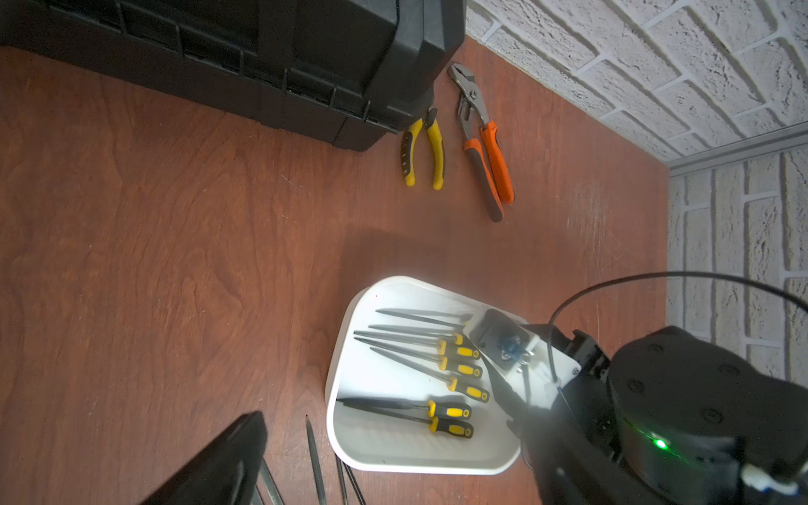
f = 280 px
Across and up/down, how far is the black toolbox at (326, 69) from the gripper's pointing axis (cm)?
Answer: left 4.8, up 11.0
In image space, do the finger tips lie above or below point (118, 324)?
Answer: below
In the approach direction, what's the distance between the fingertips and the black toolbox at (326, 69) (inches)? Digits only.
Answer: 6.5
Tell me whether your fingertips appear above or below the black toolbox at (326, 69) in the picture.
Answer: below
